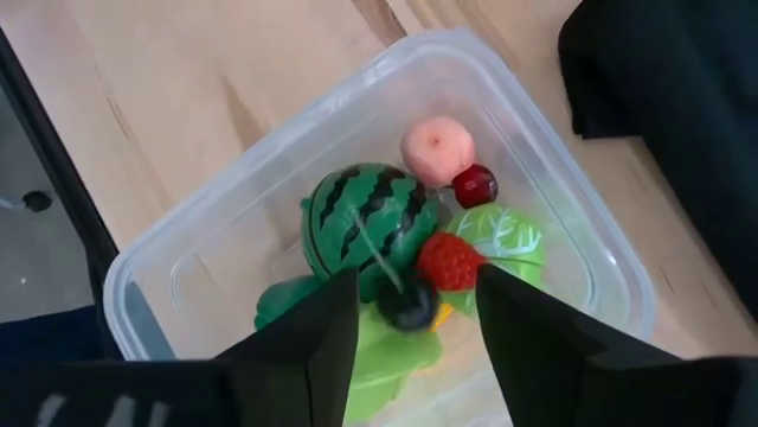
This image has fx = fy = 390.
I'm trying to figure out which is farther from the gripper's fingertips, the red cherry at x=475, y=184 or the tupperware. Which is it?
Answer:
the tupperware
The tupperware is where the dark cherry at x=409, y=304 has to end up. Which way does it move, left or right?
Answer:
left
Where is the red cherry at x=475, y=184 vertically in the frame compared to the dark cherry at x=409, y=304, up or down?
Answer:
up
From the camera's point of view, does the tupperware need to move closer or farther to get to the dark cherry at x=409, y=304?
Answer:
closer
